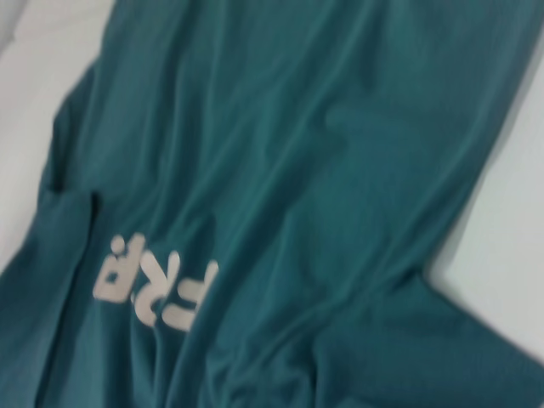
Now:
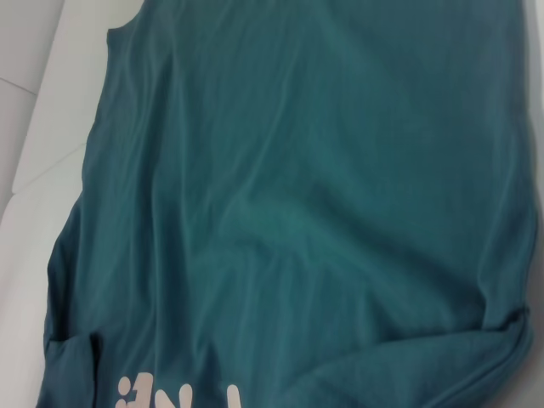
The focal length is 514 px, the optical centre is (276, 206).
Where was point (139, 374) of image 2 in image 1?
[133, 236]
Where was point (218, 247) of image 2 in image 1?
[238, 142]
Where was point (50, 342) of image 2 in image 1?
[46, 190]
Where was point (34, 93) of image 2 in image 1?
out of view
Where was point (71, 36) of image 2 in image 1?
out of view
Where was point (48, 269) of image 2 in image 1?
[53, 121]
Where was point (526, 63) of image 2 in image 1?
out of view
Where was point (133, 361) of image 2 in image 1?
[131, 226]
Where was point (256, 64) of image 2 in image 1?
out of view
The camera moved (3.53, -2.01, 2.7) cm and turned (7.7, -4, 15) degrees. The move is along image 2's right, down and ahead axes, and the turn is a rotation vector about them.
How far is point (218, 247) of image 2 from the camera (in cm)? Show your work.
Match in image 1: (238, 142)
Lens distortion: small
Without the rotation = (238, 142) rotated by (-7.7, 4, -15) degrees = (268, 218)
Disparity in x = 268 − 218 = 50 px
Pixels from centre = 268 − 276 = -8 px
Depth = (focal length × move right − pixels from centre × move ahead) / disparity = (514 × 3.53 − (-8) × 2.7) / 50 = (1814.42 − (-21.6)) / 50 = 1836.02 / 50 = 36.7 cm
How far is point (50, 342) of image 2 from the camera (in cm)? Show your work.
Match in image 1: (46, 190)
Lens distortion: small
Without the rotation = (46, 190) rotated by (-7.7, 4, -15) degrees = (97, 313)
Disparity in x = 97 − 50 = 47 px
Pixels from centre = 97 − 276 = -179 px
Depth = (focal length × move right − pixels from centre × move ahead) / disparity = (514 × 3.53 − (-179) × 2.7) / 47 = (1814.42 − (-483.3)) / 47 = 2297.72 / 47 = 48.9 cm
